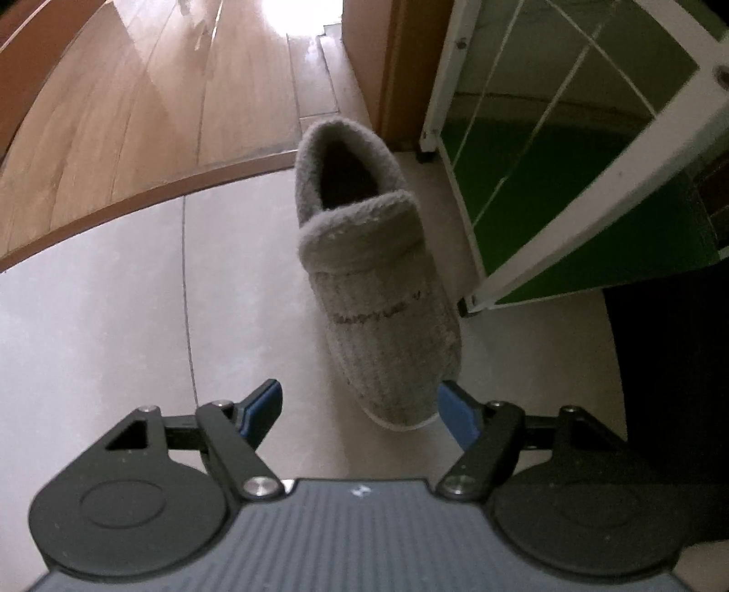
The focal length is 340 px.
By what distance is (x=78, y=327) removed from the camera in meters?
0.29

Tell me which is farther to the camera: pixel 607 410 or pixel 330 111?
pixel 330 111

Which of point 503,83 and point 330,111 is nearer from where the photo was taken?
point 503,83

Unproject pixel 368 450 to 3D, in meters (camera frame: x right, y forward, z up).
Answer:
(0.001, 0.293, -0.132)

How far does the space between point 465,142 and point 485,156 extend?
1.05 inches

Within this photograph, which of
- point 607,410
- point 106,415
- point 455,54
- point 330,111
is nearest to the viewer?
point 455,54

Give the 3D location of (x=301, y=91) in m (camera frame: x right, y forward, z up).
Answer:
(-0.092, 0.393, 0.301)

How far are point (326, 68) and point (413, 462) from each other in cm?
52.5

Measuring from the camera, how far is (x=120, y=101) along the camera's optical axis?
0.38 m

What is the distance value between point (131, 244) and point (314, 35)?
0.45 m

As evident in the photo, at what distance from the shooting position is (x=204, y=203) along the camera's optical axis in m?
0.34

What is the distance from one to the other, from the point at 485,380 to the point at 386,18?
0.36 meters

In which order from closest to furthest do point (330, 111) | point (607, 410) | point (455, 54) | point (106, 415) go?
point (455, 54) < point (106, 415) < point (607, 410) < point (330, 111)

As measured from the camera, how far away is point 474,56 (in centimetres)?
22.3

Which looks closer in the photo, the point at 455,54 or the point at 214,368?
the point at 455,54

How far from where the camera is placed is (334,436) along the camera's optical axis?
0.964 feet

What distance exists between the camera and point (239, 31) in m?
0.43

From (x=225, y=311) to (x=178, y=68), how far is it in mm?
457

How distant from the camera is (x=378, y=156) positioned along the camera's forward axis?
25.2 centimetres

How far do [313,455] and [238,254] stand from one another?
0.21m

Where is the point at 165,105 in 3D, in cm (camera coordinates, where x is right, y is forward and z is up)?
(-30.7, 37.5, 30.8)

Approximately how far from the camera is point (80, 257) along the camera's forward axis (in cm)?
31.1

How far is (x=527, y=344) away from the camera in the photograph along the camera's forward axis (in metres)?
0.33
